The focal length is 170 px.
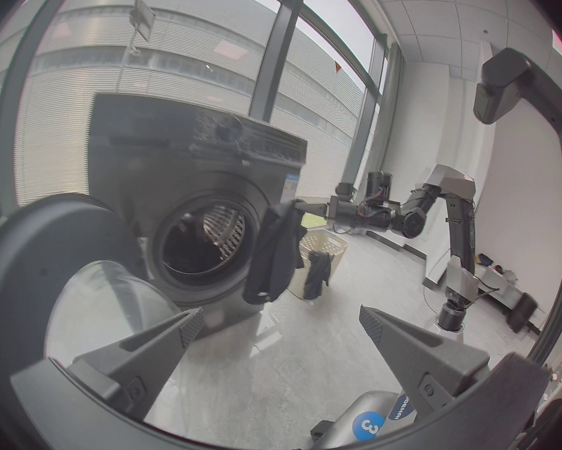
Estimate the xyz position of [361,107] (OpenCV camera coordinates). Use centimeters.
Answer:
(102.1, -146.5, 172.5)

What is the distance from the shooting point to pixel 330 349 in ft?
2.294

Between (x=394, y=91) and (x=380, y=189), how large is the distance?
8.522 ft

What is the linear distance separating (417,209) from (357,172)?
193.9 centimetres

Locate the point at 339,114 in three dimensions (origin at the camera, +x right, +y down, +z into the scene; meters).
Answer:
(0.625, -1.173, 1.545)

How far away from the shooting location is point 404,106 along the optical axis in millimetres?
1755

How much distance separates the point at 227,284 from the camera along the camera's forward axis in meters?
0.573

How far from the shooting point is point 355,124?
1.803 meters

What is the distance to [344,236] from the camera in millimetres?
2250

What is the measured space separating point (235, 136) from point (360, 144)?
203.5 cm

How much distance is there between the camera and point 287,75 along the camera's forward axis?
97.3 cm

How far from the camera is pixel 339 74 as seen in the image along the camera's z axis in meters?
1.293

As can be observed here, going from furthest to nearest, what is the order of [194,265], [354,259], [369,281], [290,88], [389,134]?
[389,134]
[354,259]
[369,281]
[290,88]
[194,265]

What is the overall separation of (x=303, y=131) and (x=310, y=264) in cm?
110.4

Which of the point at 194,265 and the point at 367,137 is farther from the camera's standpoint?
the point at 367,137

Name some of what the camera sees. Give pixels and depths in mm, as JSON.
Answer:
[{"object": "laundry basket", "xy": [325, 241], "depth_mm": 1224}]

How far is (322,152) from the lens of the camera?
162.9cm

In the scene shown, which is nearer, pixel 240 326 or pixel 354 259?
pixel 240 326
